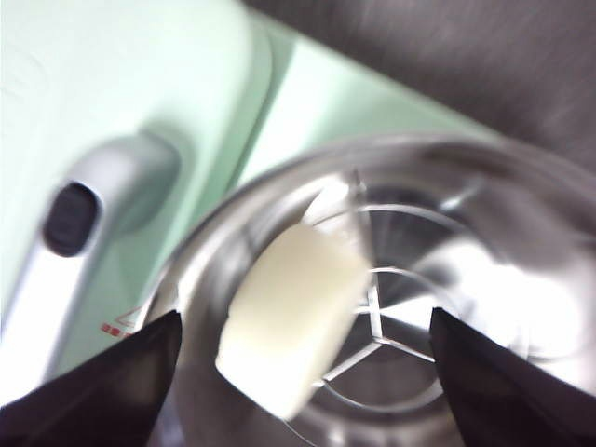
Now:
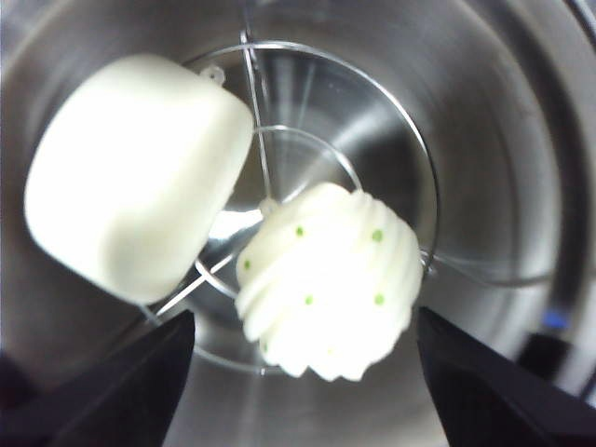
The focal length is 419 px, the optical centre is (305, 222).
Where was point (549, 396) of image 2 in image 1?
on the gripper
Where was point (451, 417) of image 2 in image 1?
on the gripper
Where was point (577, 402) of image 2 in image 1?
on the gripper
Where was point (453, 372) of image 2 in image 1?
on the gripper
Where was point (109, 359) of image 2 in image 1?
on the gripper
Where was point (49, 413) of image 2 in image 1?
on the gripper
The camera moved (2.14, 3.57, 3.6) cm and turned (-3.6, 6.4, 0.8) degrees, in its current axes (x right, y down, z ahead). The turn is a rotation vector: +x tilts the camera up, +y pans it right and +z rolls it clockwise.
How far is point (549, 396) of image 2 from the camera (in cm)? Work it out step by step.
In image 1: it moves with the camera, so can't triangulate
Depth: about 7.7 cm
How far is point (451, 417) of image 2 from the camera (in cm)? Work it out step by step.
In image 1: it moves with the camera, so can't triangulate
Depth: about 10.0 cm
